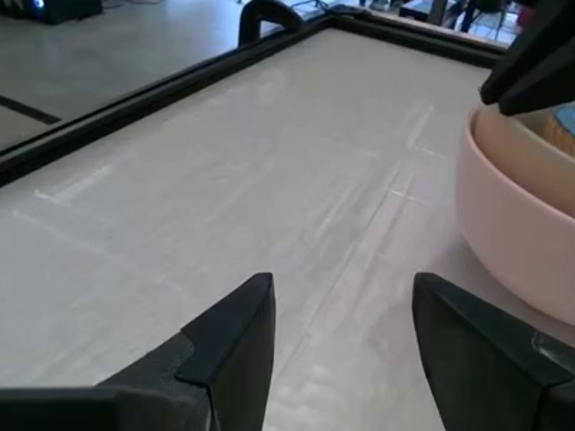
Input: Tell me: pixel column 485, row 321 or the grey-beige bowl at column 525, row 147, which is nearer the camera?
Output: pixel column 485, row 321
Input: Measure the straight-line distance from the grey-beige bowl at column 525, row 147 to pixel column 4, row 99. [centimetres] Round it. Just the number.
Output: 244
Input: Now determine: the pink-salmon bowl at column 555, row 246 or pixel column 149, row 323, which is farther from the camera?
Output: pixel column 149, row 323
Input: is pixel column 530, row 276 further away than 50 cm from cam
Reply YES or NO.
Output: NO
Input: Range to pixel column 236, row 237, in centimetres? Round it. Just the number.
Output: 31
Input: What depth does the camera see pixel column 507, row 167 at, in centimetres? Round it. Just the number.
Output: 23
